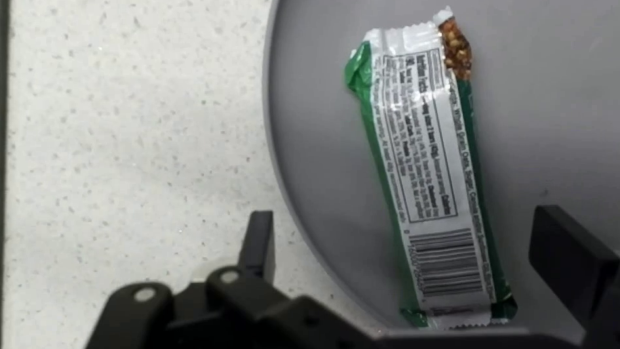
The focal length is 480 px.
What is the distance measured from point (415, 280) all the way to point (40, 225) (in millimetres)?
196

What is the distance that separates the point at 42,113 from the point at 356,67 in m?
0.154

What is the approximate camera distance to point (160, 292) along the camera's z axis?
109 mm

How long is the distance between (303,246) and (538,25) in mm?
141

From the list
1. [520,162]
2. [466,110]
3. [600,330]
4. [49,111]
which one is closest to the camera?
[600,330]

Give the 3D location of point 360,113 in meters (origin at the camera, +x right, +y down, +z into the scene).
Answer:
(0.022, -0.026, 0.205)

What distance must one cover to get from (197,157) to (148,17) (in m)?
0.065

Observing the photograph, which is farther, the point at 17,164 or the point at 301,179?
the point at 17,164

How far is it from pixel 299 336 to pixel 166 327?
0.036m

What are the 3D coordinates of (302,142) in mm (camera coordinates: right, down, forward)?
(-3, -14, 208)

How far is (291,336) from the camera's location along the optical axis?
0.284ft

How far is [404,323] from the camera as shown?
0.758ft

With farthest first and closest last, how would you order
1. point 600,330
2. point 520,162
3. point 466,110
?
point 520,162 > point 466,110 > point 600,330

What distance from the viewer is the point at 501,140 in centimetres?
20.2

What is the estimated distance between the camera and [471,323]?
0.220 meters

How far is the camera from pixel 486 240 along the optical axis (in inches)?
7.86

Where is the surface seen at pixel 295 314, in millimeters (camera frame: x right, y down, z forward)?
(-3, 27, 92)

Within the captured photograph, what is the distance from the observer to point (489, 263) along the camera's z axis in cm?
20.5

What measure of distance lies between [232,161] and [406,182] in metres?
0.084

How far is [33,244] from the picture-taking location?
261mm

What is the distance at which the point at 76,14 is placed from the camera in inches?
8.36
